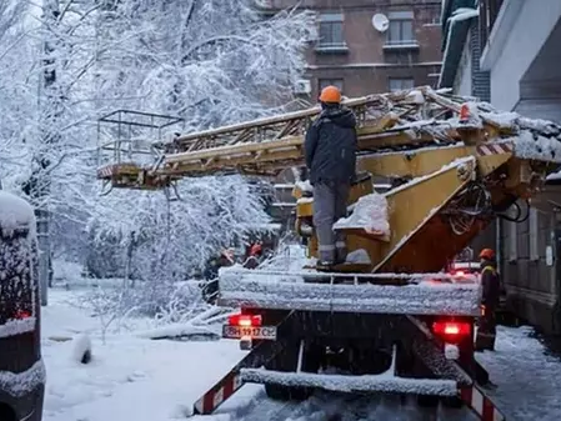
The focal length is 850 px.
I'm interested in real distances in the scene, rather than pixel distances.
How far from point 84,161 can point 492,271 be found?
842cm

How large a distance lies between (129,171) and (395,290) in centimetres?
507

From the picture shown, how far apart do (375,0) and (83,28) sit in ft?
93.6

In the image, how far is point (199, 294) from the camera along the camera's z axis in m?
17.1

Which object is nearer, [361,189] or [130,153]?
[361,189]

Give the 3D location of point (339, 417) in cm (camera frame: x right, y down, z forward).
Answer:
(56, 197, 806)

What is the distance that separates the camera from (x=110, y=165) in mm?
11354

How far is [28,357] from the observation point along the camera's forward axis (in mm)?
5255

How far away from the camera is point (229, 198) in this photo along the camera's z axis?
1937 cm

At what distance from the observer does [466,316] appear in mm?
7160

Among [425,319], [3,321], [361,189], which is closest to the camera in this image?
[3,321]

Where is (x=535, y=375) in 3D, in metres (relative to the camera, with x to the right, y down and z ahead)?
(3.38, 2.19, 11.30)

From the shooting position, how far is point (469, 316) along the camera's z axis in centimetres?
715

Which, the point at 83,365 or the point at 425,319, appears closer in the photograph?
the point at 425,319

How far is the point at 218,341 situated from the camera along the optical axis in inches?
557

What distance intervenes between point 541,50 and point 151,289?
394 inches

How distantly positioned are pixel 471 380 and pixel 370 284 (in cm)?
122

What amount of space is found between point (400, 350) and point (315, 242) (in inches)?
86.0

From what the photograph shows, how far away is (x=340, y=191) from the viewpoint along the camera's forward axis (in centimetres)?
827

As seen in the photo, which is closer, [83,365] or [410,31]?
[83,365]

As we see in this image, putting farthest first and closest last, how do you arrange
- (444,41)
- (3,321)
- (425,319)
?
(444,41) > (425,319) > (3,321)

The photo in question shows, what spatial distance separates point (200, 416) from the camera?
25.6 ft

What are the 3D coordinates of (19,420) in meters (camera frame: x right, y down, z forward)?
(-1.56, 1.25, 5.04)
